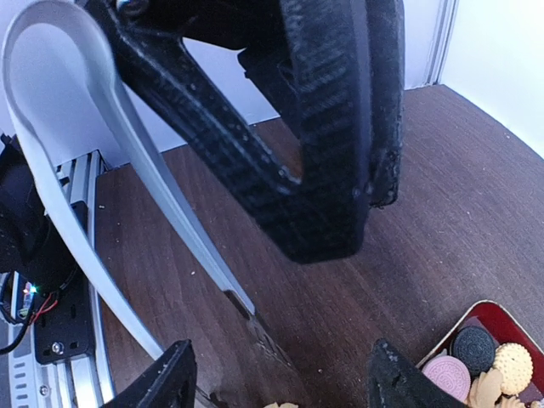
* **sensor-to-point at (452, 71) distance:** 532 millimetres
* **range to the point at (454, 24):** 469 millimetres
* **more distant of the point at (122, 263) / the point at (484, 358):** the point at (122, 263)
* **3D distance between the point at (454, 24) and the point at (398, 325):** 628 millimetres
